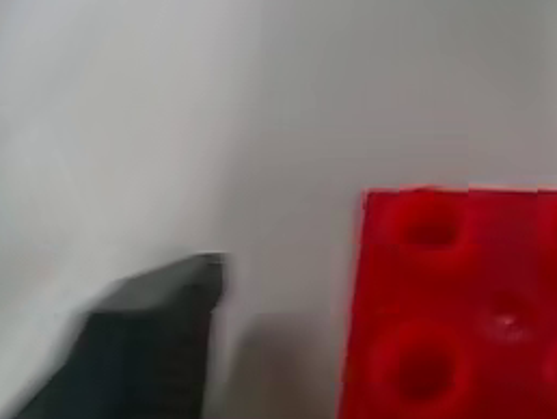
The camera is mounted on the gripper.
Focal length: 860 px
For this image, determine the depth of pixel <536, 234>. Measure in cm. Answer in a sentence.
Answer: The estimated depth of pixel <536, 234> from the camera is 8.4 centimetres.
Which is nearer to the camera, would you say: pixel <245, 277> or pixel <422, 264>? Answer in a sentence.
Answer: Between pixel <422, 264> and pixel <245, 277>, the nearer to the camera turns out to be pixel <422, 264>.
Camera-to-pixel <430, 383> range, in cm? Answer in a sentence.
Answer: Measured from the camera, pixel <430, 383> is 8.0 centimetres away.
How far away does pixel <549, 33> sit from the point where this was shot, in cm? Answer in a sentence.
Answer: Pixel <549, 33> has a depth from the camera of 12.3 centimetres.
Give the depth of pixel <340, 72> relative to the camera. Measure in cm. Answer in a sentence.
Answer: Pixel <340, 72> appears at a camera distance of 12.9 centimetres.
